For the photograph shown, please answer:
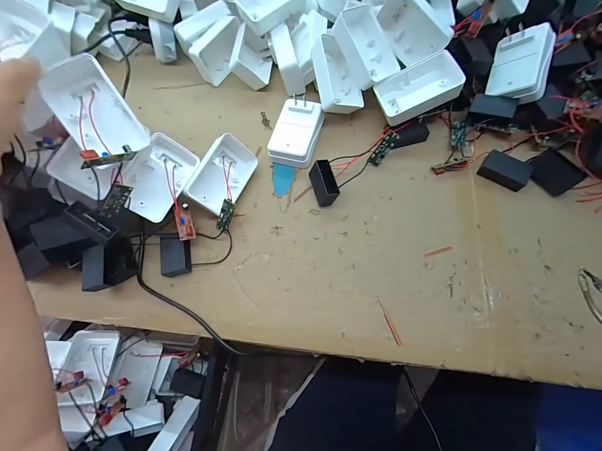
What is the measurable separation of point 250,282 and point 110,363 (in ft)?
0.825

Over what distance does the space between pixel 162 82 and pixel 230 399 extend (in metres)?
0.616

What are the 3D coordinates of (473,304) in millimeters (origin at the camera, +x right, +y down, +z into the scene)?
(180, 83, 287)

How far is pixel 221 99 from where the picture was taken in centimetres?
42.1

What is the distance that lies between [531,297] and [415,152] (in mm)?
204

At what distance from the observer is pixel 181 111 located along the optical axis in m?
0.419

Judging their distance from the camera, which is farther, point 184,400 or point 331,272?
point 184,400

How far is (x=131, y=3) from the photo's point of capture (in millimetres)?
410

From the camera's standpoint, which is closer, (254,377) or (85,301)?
(85,301)

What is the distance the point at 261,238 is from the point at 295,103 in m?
0.181

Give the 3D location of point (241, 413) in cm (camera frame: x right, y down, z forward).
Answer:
(-20.3, 64.0, 93.3)

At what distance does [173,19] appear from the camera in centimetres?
40.3

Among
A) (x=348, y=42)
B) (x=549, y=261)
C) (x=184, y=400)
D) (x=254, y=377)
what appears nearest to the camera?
(x=549, y=261)

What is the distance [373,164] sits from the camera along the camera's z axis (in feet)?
1.139

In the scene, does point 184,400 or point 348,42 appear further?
point 184,400

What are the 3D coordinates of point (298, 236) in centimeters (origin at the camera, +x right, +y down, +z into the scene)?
(-0.2, 1.3, 33.0)

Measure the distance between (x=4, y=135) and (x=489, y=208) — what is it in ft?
1.505

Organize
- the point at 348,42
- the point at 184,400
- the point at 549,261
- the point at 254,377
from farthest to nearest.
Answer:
the point at 254,377, the point at 184,400, the point at 348,42, the point at 549,261

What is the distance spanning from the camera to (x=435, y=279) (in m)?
0.297

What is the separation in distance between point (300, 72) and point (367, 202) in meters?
0.199

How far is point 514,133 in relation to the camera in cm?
33.6

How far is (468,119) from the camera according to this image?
343 mm

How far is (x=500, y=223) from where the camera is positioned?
0.311m
